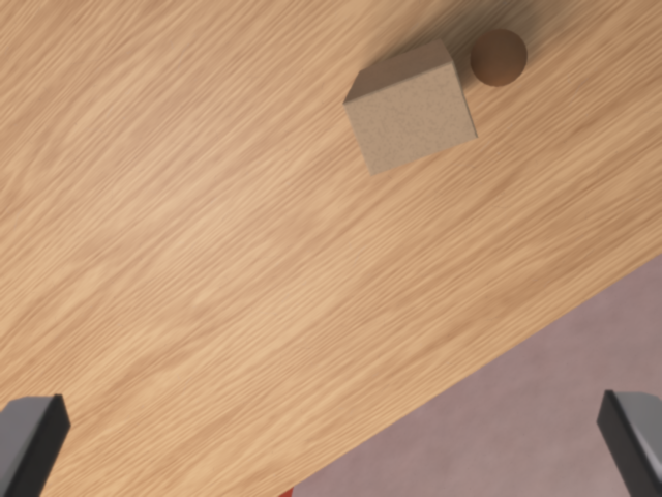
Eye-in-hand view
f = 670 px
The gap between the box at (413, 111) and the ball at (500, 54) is 0.4 inches.
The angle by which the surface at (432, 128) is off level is 0°.
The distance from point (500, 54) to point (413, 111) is 3.6 inches.
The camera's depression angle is 67°.
